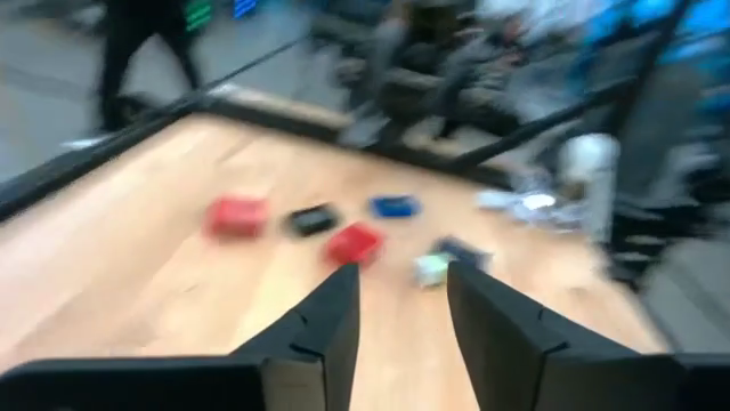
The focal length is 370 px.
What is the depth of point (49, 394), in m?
0.036
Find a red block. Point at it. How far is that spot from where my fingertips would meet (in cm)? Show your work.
Where the fingertips would meet: pixel (402, 274), depth ≈ 11.0 cm
Red block: pixel (354, 246), depth ≈ 41.3 cm
Ahead = object depth − fingertip depth = 41.3 − 11.0 = 30.3 cm
Right of the fingertips ≈ -2.5 cm
Down from the fingertips ≈ 2.2 cm
Straight-line distance = √(ahead² + right² + down²) = √(30.3² + (-2.5)² + 2.2²) = 30.5 cm
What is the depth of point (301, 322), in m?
0.069
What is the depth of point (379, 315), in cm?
37.0
